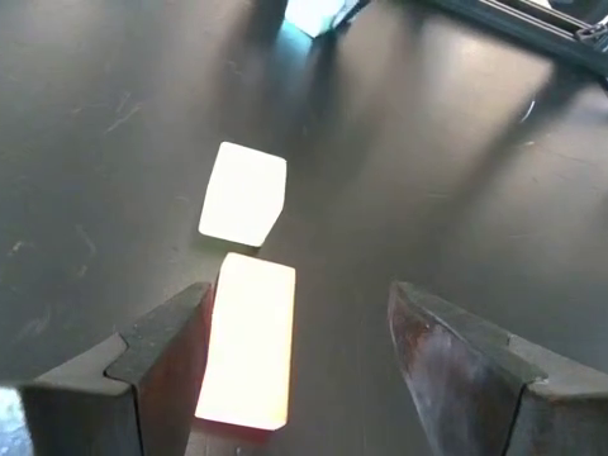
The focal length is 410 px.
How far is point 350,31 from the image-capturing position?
33.4cm

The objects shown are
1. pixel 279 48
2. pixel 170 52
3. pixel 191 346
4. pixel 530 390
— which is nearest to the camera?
pixel 530 390

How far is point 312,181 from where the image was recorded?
22.1 centimetres

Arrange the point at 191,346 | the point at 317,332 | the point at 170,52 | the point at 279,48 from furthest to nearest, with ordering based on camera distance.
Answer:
the point at 279,48 > the point at 170,52 > the point at 317,332 > the point at 191,346

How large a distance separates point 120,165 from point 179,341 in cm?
13.4

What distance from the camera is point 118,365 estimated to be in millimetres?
59

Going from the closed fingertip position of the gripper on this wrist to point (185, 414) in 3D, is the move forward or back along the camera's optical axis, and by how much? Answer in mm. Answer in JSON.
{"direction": "back", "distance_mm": 29}

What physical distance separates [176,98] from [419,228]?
0.15 m

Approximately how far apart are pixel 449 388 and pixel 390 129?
21.9 cm

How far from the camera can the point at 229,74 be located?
248mm

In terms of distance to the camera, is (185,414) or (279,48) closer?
(185,414)

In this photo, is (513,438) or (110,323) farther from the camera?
(110,323)

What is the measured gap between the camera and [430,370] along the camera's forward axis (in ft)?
0.29

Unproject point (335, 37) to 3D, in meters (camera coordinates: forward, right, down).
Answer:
(0.320, 0.023, -0.147)

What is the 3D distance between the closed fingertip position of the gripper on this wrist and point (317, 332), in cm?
6.7

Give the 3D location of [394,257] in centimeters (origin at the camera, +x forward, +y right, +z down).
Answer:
(21.3, 4.5, 1.5)

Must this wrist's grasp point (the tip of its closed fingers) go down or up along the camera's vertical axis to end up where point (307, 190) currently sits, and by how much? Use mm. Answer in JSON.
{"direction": "up", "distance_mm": 39}

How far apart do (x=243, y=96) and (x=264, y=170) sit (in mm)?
91

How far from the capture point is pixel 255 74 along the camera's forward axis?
0.843ft

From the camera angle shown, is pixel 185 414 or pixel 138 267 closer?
pixel 185 414

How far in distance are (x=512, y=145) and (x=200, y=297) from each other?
0.30 meters

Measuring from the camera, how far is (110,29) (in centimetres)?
23.1

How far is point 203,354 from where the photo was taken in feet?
0.30

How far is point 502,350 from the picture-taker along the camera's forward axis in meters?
0.07

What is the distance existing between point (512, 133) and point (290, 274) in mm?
256

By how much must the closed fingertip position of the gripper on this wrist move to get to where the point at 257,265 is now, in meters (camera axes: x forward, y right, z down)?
(0.050, -0.019, -0.005)

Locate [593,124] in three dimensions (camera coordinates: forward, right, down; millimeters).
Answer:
(401, 266, -95)
